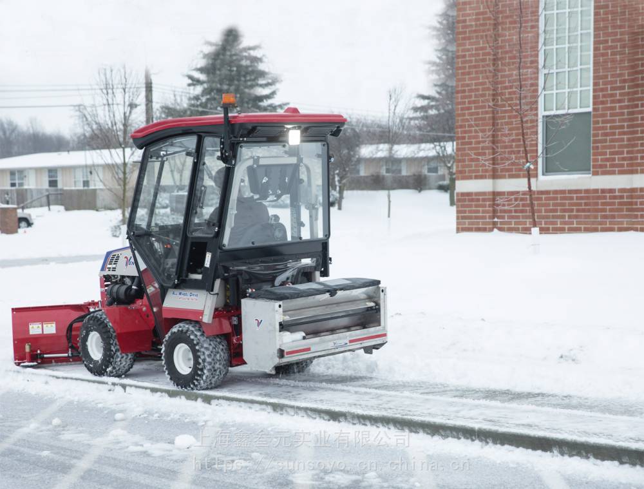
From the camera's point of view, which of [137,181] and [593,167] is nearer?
[137,181]

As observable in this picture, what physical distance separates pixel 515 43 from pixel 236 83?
3142 centimetres

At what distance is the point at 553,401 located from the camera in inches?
267

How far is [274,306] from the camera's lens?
6855mm

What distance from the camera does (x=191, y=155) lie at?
291 inches

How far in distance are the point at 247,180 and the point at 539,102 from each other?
928cm

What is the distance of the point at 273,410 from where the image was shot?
265 inches

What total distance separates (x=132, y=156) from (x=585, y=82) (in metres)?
23.4

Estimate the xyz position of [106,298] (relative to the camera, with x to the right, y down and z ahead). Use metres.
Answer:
(-2.40, 0.60, 8.61)

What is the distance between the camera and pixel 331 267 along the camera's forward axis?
16.7m

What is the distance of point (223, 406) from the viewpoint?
6984mm

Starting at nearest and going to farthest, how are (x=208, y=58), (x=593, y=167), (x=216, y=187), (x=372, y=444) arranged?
(x=372, y=444), (x=216, y=187), (x=593, y=167), (x=208, y=58)

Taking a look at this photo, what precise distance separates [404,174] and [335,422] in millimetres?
53159

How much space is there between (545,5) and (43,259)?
17204 millimetres

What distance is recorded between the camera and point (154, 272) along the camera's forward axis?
26.0 ft

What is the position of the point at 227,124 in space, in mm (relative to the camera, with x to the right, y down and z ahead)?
(-857, -1086, 6965)

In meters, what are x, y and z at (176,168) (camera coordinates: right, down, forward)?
(-1.43, -0.75, 7.62)

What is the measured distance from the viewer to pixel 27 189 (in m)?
52.0

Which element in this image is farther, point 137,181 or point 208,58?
point 208,58

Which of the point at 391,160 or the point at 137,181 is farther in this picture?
the point at 391,160

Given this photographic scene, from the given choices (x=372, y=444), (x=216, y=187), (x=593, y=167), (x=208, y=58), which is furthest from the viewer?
(x=208, y=58)

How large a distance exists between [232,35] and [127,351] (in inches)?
1583

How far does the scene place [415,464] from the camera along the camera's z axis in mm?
5375
